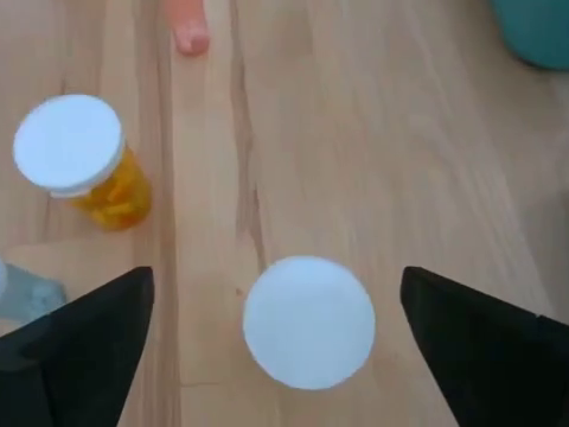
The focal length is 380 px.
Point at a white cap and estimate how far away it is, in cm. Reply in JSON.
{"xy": [307, 308], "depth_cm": 13.0}
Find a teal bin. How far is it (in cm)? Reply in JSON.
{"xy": [561, 31], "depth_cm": 20.2}
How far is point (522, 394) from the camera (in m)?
0.066
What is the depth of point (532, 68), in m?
0.236
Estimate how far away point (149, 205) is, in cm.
21.4
